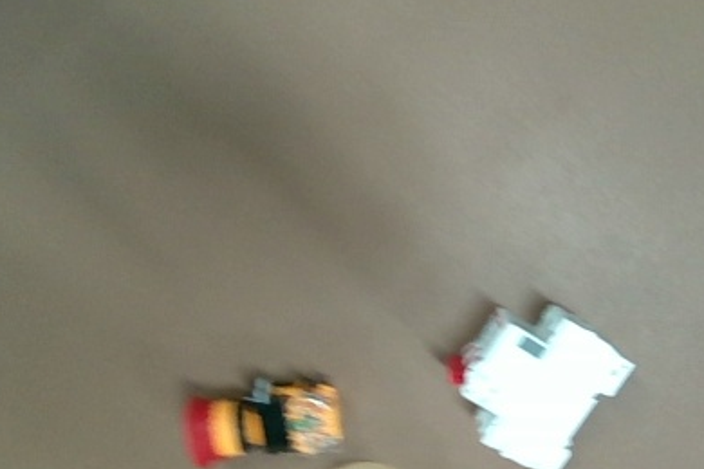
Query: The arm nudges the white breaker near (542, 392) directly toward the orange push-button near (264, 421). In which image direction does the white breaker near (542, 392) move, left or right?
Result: left
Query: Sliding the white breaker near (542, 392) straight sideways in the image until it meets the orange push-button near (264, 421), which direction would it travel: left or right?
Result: left
